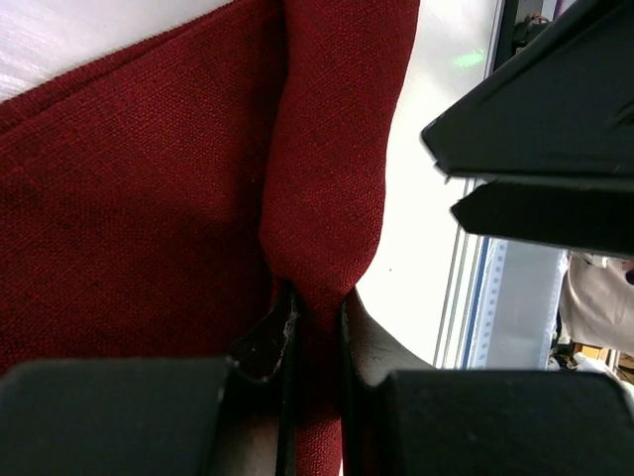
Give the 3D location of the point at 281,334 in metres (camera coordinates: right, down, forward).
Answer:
(-0.010, 0.023, 0.096)

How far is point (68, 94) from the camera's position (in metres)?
0.090

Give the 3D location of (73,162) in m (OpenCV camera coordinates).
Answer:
(-0.060, -0.019, 0.092)

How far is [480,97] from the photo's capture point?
0.278ft

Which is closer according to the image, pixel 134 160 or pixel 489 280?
pixel 134 160

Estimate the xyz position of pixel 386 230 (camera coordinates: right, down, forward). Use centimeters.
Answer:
(3.5, -0.5, 21.4)

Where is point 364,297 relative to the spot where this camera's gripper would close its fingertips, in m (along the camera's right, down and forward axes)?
(0.024, 0.012, 0.056)

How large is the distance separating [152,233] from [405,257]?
0.161 m

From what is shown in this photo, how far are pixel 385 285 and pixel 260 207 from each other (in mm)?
108

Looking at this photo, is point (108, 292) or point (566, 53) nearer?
point (566, 53)

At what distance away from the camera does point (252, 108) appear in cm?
13.1

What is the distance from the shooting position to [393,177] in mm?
213

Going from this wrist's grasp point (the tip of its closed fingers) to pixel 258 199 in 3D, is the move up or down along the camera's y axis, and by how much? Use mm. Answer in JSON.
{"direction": "up", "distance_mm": 33}

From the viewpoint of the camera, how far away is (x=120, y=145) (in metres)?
0.100

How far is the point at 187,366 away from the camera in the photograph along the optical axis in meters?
0.035

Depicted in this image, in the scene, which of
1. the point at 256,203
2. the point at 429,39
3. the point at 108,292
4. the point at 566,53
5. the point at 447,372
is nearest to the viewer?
the point at 447,372

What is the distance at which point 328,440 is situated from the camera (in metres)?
0.122

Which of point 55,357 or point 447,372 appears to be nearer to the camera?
point 447,372

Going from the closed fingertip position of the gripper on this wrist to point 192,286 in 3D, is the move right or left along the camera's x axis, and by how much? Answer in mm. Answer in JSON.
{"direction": "left", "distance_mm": 39}

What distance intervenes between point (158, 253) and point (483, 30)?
0.288m

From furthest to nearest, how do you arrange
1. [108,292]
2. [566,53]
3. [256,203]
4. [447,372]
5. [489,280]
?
[489,280] > [256,203] > [108,292] > [566,53] > [447,372]

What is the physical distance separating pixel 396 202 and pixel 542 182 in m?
0.136

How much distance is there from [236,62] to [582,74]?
96 millimetres

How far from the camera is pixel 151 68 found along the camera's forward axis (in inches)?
4.07

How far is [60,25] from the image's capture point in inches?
3.45

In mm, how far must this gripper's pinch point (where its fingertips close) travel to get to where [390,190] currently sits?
86

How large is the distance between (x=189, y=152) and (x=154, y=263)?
0.112 feet
